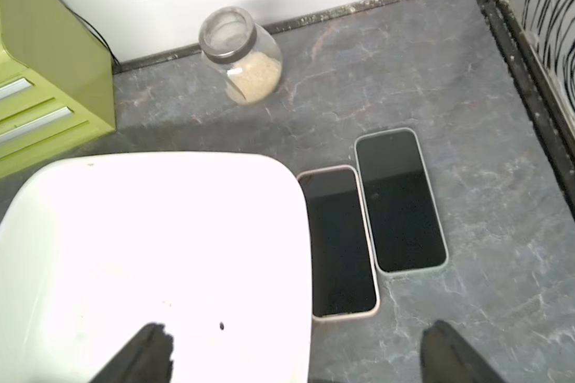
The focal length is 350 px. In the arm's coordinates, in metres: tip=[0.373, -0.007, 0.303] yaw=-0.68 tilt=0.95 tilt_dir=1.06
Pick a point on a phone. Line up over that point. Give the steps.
Phone: pixel (405, 225)
Spot straight below the gripper: (362, 335)
Gap right in the picture: about 0.054 m
Gap up in the picture: about 0.099 m
Picture right, in the arm's axes = (cos(yaw), sin(yaw)) = (cos(-0.68), sin(-0.68)) = (0.778, -0.629)
Picture up, in the arm's axes = (-sin(yaw), cos(yaw)) = (0.629, 0.778)
Move = gap right * picture right + gap up * picture up = 0.054 * (0.778, -0.629) + 0.099 * (0.629, 0.778) = (0.104, 0.043) m
Target = tip + move = (0.373, -0.007) + (0.104, 0.043) = (0.477, 0.036) m
Distance to move = sqrt(0.104^2 + 0.043^2) = 0.113 m
Already lined up (within 0.02 m)? 0.113 >= 0.02, so no
